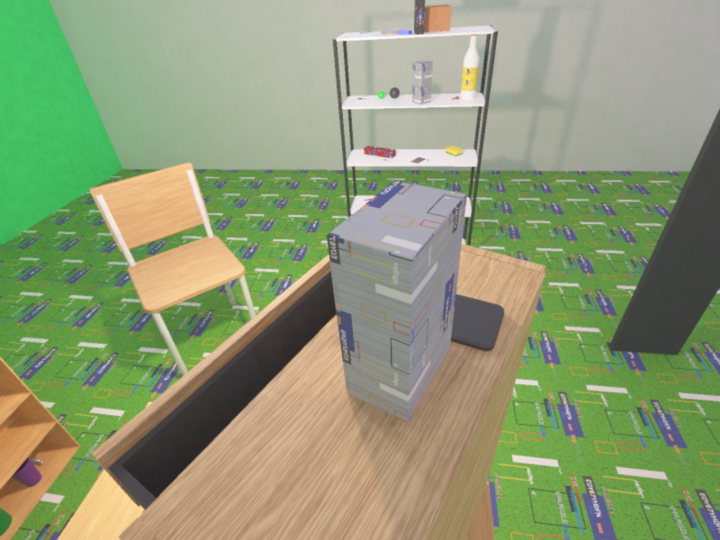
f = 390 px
Which of the box at (397, 292) and the point at (322, 265) is the camera farther from?
[A] the box at (397, 292)
[B] the point at (322, 265)
Answer:
B
Find the distance between the point at (134, 427) and the camera.
[A] 364 mm
[B] 158 mm
[C] 240 mm
Answer:
A
Give me the depth of the point at (355, 216).
[A] 173 mm
[B] 277 mm
Answer:
B
Find the difference in distance from the camera, the point at (82, 422) versus the point at (346, 401).
[A] 1360 mm
[B] 2652 mm
Answer:
A
Depth of the point at (161, 433) from the viewer?
[A] 709 mm
[B] 382 mm
Answer:
B
Let me know the depth of the point at (156, 454).
[A] 384 mm
[B] 192 mm
Answer:
A
What distance is there between the box at (397, 292) and the point at (161, 433)?
[A] 1067 mm
[B] 558 mm
[C] 292 mm
Answer:
C
need distance the point at (134, 427) to the point at (82, 422)
[A] 1071 mm
[B] 397 mm
[C] 1760 mm
[D] 652 mm
Answer:
C
